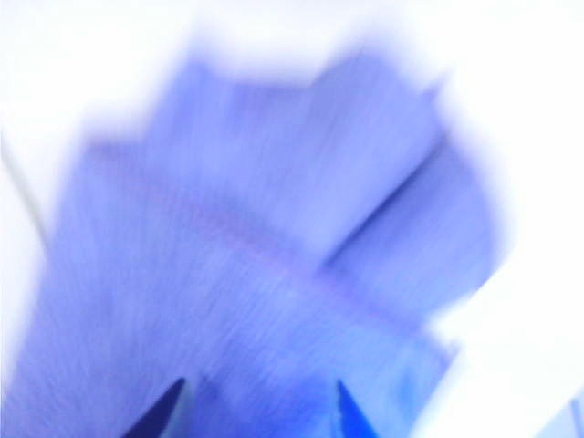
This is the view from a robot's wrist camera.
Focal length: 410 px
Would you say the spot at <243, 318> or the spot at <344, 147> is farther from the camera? The spot at <344, 147>
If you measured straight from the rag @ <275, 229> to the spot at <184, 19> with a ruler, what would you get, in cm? ~10.5 centimetres
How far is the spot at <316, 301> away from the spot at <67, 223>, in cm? ~10.0 centimetres
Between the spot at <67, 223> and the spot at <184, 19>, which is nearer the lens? The spot at <67, 223>
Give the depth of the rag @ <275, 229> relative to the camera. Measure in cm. ~17.0 centimetres
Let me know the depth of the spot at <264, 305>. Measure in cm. ~16.1 centimetres
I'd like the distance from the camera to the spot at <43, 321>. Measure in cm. ~14.8 centimetres
